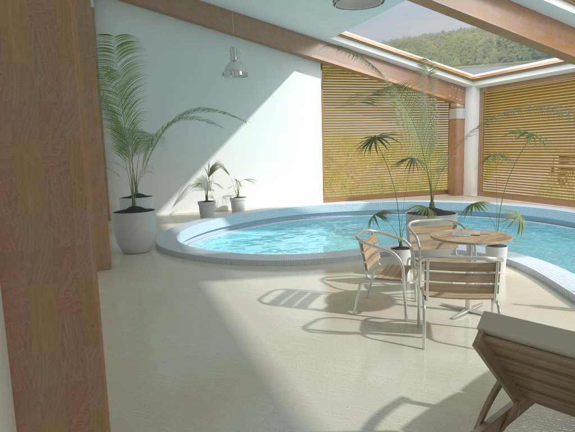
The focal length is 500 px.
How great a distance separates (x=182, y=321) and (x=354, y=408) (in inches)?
82.9

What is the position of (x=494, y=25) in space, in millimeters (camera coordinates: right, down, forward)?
(3425, -3147, 8220)

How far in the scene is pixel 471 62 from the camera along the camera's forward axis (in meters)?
18.5

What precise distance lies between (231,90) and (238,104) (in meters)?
0.38

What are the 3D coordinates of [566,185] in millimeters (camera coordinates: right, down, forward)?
(6573, -720, 11716)

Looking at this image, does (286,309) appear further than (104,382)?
Yes

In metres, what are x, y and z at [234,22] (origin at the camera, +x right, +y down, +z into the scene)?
(-1.23, -4.53, 11.70)

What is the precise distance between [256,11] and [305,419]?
1030cm

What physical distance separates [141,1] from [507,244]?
29.8 ft

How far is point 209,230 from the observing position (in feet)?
33.8

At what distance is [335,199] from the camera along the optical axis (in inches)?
538

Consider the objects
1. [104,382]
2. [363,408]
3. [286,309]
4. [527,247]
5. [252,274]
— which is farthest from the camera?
[527,247]

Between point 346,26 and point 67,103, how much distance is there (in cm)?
1034

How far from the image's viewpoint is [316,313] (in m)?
4.69

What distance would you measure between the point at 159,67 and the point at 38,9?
34.5 feet

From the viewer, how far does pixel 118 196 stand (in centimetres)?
1162

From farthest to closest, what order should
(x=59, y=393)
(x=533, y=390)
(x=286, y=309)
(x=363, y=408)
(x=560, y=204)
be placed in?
(x=560, y=204) > (x=286, y=309) > (x=363, y=408) > (x=533, y=390) > (x=59, y=393)

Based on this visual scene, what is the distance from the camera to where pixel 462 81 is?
13.6m

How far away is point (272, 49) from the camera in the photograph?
12.4m

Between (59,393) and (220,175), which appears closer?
(59,393)

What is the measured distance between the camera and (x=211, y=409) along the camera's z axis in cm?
302

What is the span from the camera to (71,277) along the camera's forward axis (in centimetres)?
178

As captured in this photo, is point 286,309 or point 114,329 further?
point 286,309
